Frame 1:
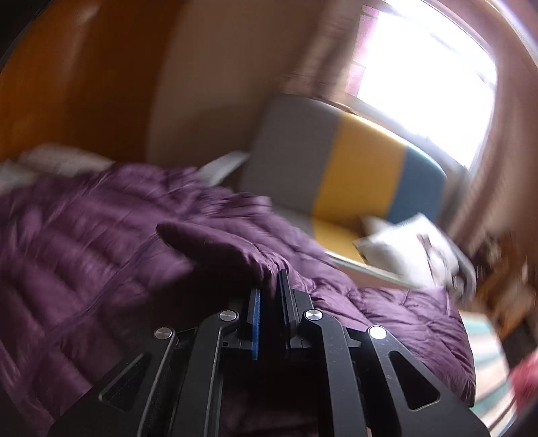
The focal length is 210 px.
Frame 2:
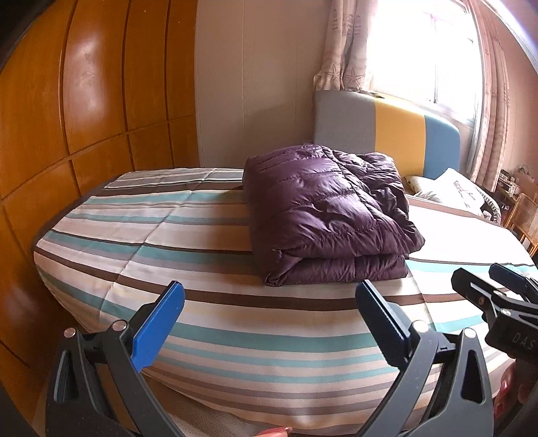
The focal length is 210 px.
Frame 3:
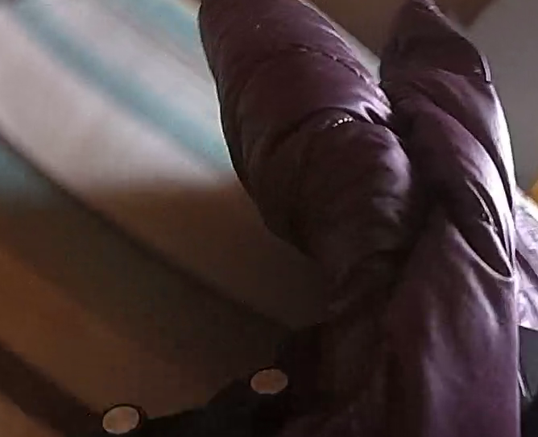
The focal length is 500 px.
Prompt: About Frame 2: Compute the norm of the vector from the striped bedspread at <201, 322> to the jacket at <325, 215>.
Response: 194 mm

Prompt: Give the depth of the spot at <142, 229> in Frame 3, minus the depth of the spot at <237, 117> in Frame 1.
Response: -978 mm

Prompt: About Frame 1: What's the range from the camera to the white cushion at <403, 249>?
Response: 594 mm

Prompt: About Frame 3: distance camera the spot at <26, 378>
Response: 137 mm

